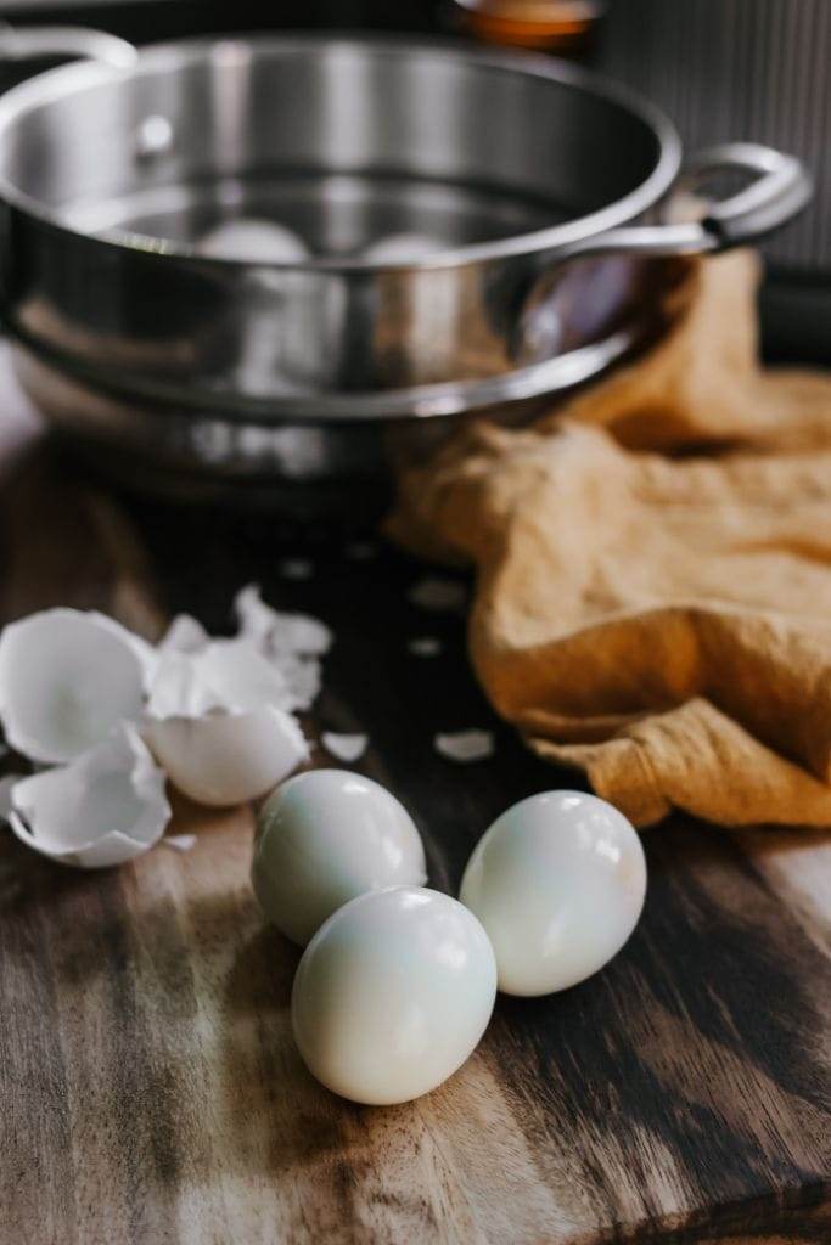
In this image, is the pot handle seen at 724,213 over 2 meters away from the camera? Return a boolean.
false
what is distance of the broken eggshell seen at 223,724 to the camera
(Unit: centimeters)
61.5 centimeters
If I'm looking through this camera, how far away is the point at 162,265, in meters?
0.690 meters
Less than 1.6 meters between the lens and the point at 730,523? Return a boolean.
true
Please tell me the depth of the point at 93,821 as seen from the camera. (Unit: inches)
24.1 inches
